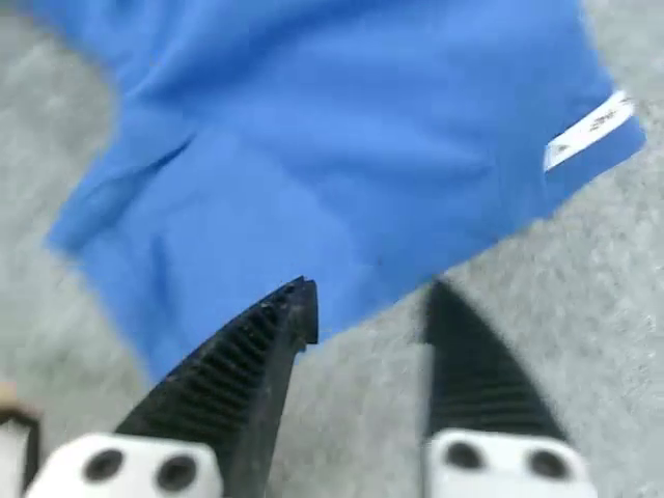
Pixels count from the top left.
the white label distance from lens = 22.0 cm
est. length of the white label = 5.1 cm
